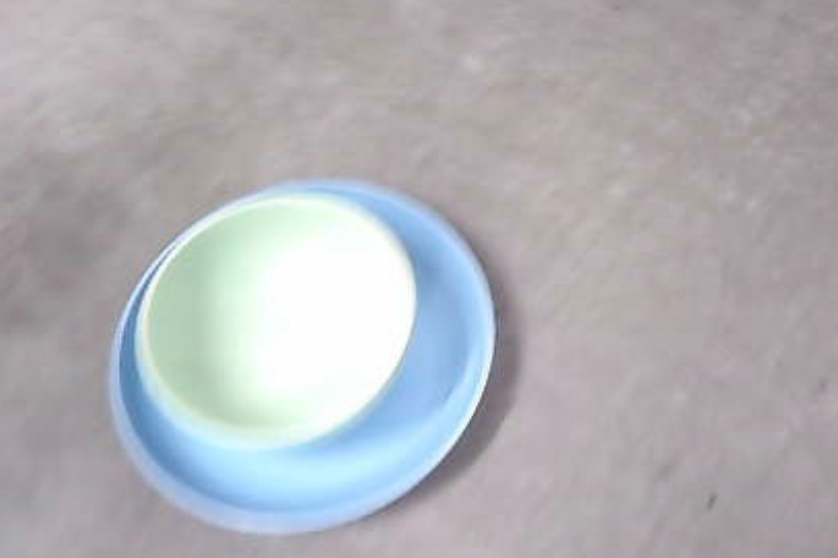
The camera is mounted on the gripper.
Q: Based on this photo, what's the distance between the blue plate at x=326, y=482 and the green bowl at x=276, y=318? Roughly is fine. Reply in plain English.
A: Straight-line distance, the blue plate at x=326, y=482 to the green bowl at x=276, y=318: 96 millimetres.
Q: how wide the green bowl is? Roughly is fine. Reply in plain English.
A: From the image, the width of the green bowl is estimated at 135 millimetres.
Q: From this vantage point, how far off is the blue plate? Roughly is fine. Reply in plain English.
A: The estimated depth of the blue plate from the camera is 459 millimetres.
